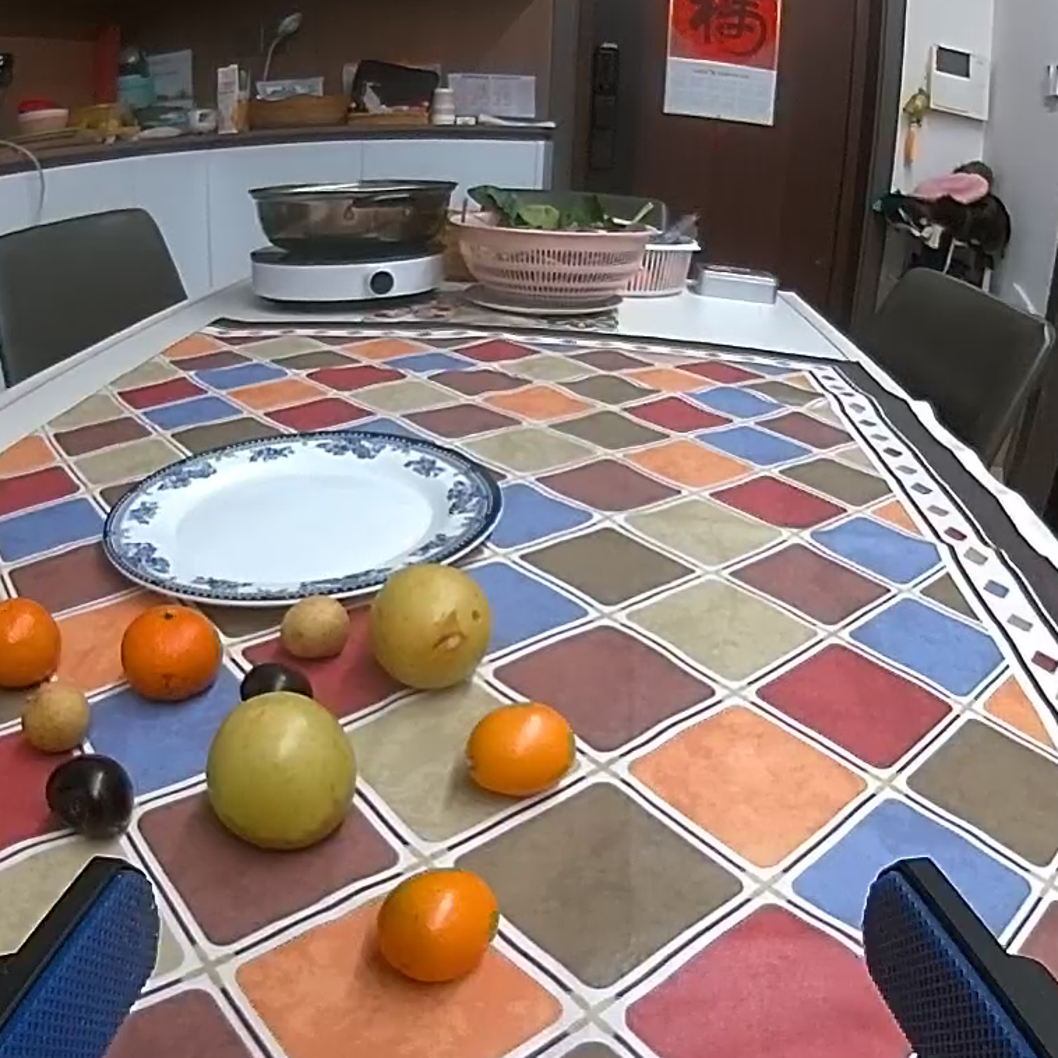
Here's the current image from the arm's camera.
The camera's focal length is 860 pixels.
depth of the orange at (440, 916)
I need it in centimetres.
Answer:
21.4 cm
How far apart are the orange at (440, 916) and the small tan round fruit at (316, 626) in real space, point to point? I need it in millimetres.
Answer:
159 mm
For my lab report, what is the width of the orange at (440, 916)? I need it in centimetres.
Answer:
3.2 cm
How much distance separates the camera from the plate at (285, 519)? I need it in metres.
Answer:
0.462 m
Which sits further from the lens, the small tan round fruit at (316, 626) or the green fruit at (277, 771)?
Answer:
The small tan round fruit
